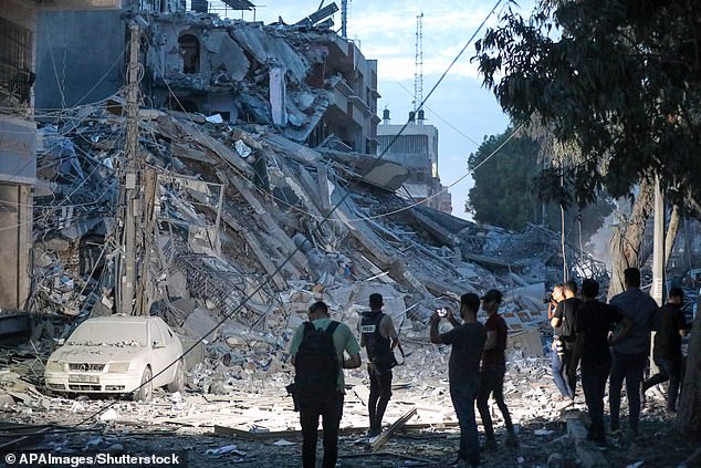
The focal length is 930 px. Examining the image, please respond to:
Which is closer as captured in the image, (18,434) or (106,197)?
(18,434)

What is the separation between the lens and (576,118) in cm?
970

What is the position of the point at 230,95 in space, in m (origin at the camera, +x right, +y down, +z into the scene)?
(-5.74, -6.61, 44.31)

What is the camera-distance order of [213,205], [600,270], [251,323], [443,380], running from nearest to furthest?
[443,380], [251,323], [213,205], [600,270]

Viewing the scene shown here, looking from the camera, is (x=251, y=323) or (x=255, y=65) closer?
(x=251, y=323)

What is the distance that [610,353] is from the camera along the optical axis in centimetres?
932

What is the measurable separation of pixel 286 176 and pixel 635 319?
2374cm

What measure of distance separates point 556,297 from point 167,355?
23.9 feet

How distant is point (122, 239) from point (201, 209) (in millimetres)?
8155

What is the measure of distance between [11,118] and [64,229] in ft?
15.0

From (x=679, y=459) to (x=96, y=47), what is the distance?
1574 inches

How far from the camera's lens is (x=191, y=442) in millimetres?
11086

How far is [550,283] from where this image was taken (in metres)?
35.6

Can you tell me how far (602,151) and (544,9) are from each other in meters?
1.99

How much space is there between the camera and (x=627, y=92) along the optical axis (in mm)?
9609

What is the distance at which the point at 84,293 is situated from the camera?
23.6 meters

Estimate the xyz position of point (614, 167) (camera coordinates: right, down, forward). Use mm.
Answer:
(2959, -744, 10398)

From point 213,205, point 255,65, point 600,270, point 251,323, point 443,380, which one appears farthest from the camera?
point 255,65

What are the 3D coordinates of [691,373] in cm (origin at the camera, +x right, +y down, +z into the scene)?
(334, 137, 909)

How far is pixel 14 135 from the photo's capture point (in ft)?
69.8

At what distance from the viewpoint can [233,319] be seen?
78.9 feet

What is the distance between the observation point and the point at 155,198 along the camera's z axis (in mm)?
19469

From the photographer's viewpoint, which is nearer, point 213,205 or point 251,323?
point 251,323
